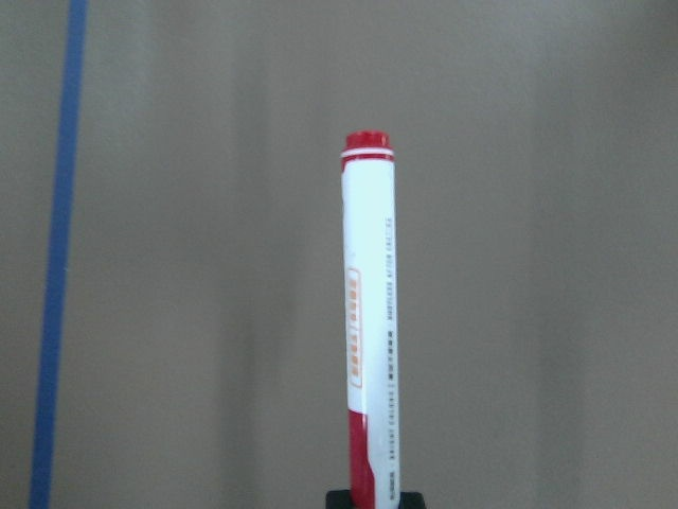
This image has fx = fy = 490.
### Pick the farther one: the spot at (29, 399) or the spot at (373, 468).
the spot at (29, 399)

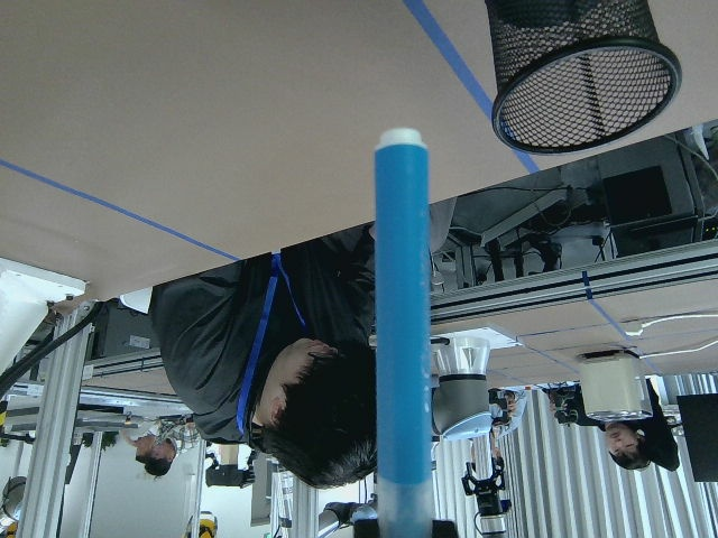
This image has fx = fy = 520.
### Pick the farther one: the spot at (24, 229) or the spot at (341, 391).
the spot at (341, 391)

